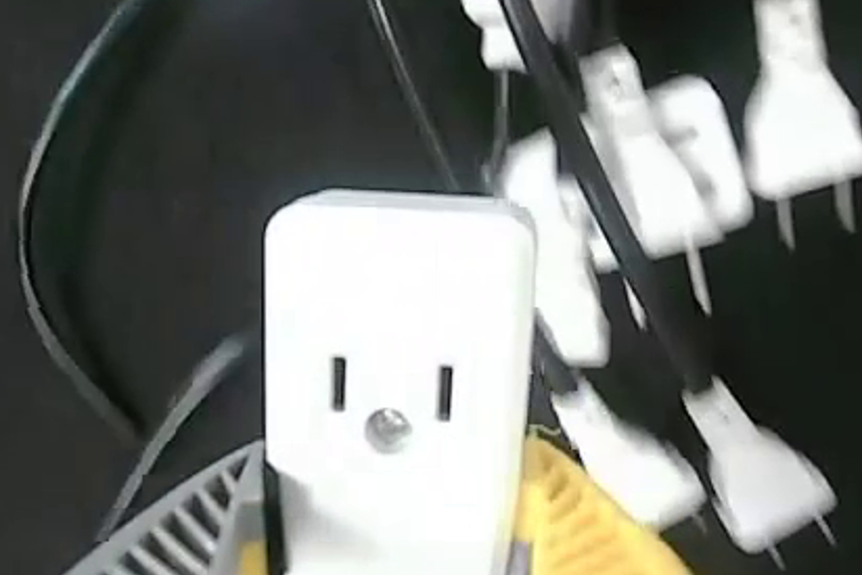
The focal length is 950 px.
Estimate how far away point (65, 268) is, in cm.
23.1
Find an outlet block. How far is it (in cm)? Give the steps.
Position in the image: (398, 383)
Edge pixels: (264, 420), (524, 432)
Apparent size = sqrt((524 - 264)^2 + (432 - 420)^2) = 260 px
Actual size ≈ 3.3 cm
Depth = focal length * actual size / apparent size = 950 * 3.3 / 260 = 12.1 cm
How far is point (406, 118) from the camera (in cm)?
21.6
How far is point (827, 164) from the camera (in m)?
0.208
